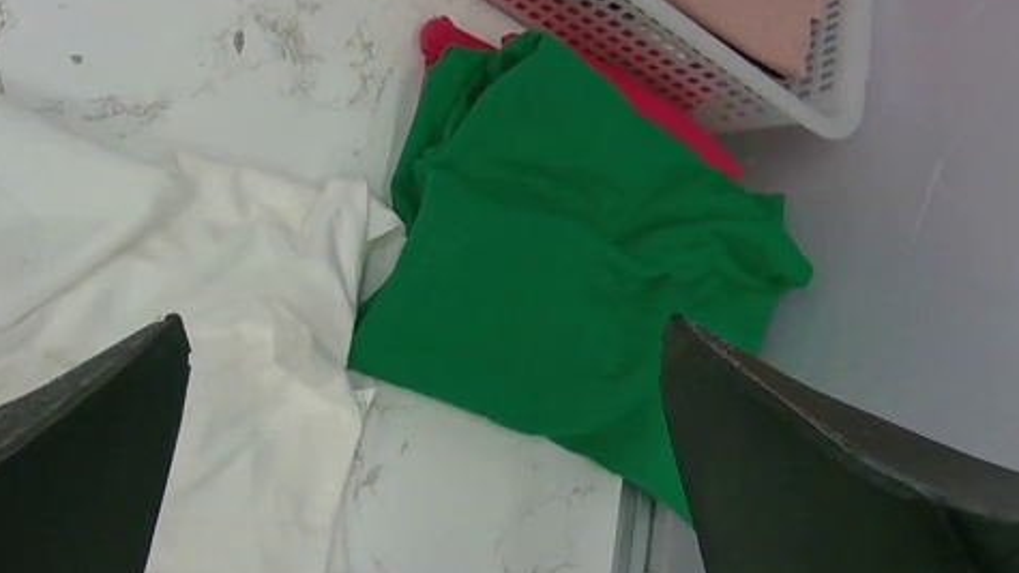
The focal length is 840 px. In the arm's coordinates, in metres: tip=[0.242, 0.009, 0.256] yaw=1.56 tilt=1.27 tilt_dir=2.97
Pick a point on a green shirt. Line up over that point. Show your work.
Green shirt: pixel (576, 256)
Going straight down, the gripper lands at: (160, 458)
Gap right in the image ~ 0.184 m
Gap up in the image ~ 0.101 m
Image right, in the arm's axes = (cos(yaw), sin(yaw)) = (cos(1.56), sin(1.56)) = (0.011, 1.000)
Image up, in the arm's axes = (-sin(yaw), cos(yaw)) = (-1.000, 0.011)
Move = gap right * image right + gap up * image up = 0.184 * (0.011, 1.000) + 0.101 * (-1.000, 0.011) = (-0.099, 0.185) m
Target = tip + move = (0.242, 0.009) + (-0.099, 0.185) = (0.143, 0.194) m
Length of the move = sqrt((-0.099)**2 + 0.185**2) = 0.210 m
Lined up already (within 0.02 m)? 0.210 >= 0.02, so no
